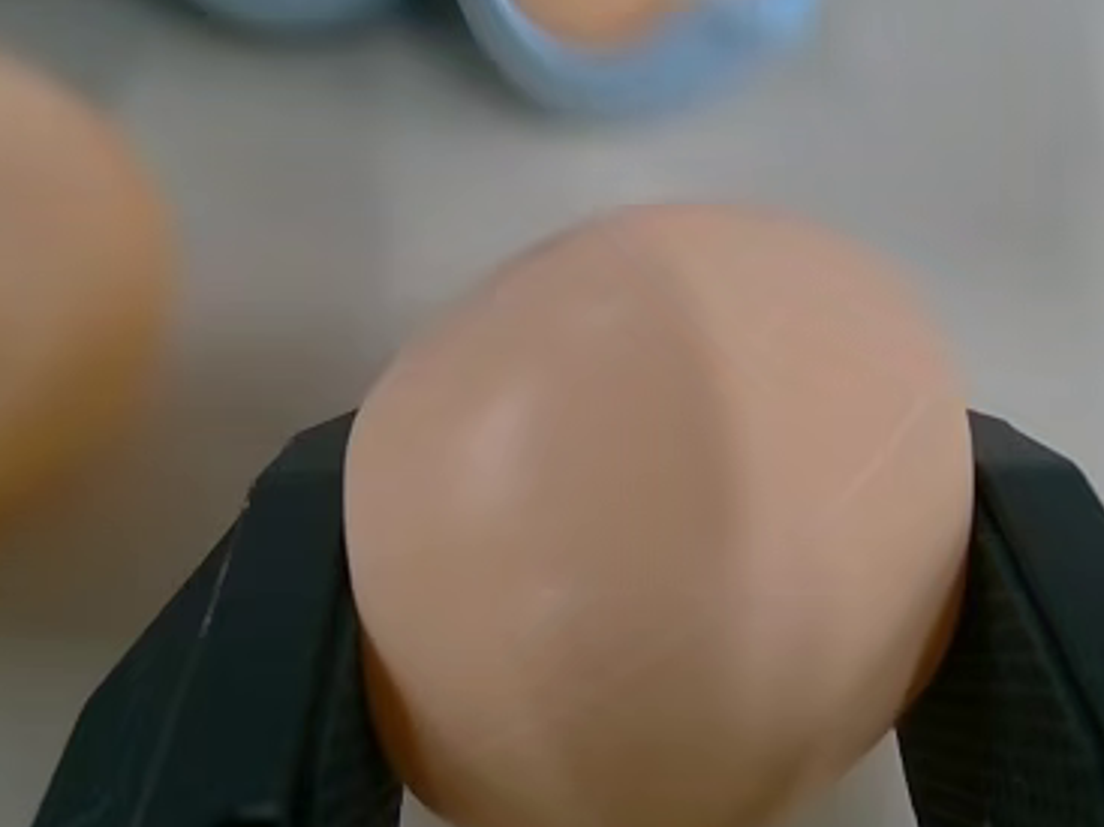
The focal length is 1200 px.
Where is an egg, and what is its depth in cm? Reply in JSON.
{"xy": [663, 482], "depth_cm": 6.7}
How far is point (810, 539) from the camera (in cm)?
6.7
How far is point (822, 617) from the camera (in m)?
0.066
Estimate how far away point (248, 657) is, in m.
0.063
